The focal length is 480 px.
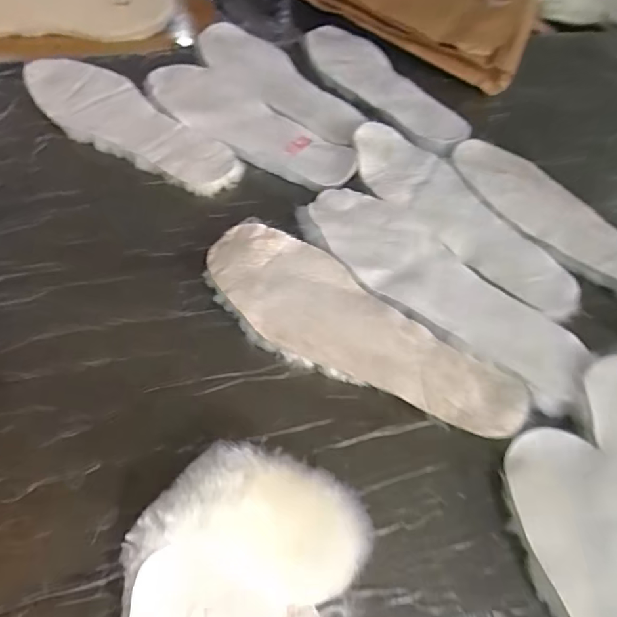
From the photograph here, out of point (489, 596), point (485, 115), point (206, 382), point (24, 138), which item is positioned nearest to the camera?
point (489, 596)

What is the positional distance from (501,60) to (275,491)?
0.584 metres

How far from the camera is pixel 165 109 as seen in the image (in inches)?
19.40

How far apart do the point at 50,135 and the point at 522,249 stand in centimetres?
46.0

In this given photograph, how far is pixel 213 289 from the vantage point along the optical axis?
37.2cm

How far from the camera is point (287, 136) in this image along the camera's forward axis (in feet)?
1.587

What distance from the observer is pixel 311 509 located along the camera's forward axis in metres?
0.260

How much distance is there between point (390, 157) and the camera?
0.471m

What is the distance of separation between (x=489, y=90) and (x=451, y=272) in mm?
336

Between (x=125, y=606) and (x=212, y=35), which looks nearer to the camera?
(x=125, y=606)

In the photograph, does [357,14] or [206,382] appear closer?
[206,382]

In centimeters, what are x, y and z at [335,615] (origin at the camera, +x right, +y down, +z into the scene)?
(1.3, 15.4, 24.0)

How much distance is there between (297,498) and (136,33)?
62.8 centimetres

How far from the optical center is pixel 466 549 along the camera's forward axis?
0.279 meters

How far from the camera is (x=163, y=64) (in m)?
0.555

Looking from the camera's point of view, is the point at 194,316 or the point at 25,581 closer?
the point at 25,581

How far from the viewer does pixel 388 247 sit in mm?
399

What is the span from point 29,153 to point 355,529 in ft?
1.451

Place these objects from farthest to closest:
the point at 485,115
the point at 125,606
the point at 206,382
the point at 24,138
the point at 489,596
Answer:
the point at 485,115
the point at 24,138
the point at 206,382
the point at 489,596
the point at 125,606

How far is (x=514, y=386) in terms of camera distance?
0.332 m

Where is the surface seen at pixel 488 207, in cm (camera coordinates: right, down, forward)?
(16.6, -9.3, 44.1)

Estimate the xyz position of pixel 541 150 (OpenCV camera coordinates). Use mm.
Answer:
(259, -176, 532)

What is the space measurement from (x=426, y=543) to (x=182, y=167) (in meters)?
0.368
